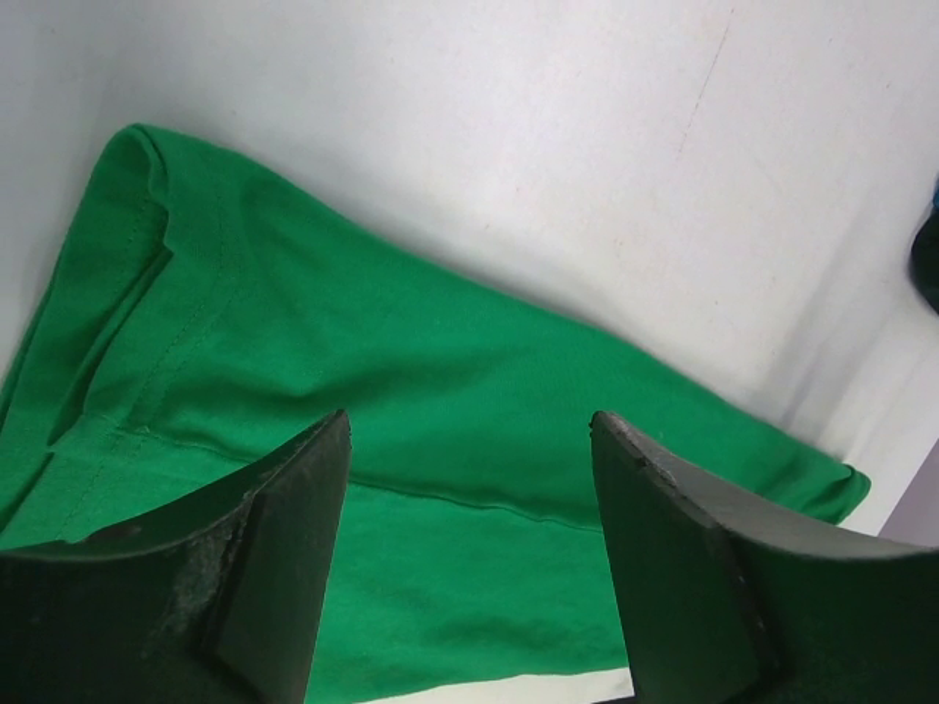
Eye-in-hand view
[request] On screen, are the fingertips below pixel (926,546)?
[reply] no
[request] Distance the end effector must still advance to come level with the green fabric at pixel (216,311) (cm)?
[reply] 3.9 centimeters
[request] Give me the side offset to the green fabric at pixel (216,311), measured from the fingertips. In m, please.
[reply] left 0.076 meters
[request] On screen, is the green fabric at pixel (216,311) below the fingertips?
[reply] no
